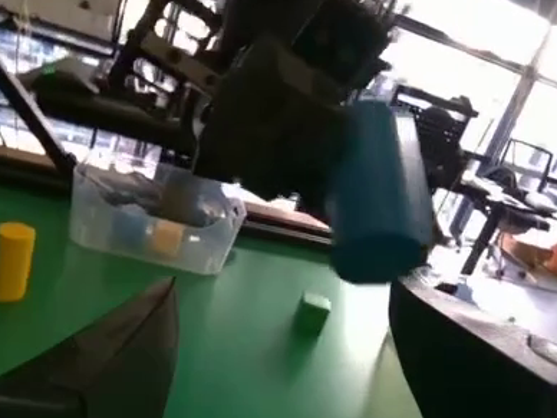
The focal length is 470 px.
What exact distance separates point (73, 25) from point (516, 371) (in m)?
3.207

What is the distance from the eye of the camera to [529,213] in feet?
11.195

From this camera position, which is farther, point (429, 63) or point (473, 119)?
point (429, 63)

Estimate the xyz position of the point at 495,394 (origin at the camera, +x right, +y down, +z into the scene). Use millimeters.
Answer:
(32, 27, 71)

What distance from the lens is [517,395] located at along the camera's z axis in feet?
0.217

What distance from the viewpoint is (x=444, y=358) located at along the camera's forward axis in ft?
0.275

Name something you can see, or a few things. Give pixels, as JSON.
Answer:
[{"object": "blue block", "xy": [373, 196]}]

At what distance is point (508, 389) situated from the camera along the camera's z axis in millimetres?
68

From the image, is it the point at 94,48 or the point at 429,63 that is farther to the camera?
the point at 429,63

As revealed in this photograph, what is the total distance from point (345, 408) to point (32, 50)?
3.072 m

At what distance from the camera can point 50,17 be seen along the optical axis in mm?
2727

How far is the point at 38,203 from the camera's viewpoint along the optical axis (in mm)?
586

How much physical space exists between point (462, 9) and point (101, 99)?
345.1cm

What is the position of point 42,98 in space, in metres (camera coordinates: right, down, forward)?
(-0.489, -0.229, 0.941)

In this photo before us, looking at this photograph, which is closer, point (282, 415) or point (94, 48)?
point (282, 415)

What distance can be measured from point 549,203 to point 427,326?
3988 mm

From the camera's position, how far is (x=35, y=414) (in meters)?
0.046

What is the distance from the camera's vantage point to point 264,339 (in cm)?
47.4
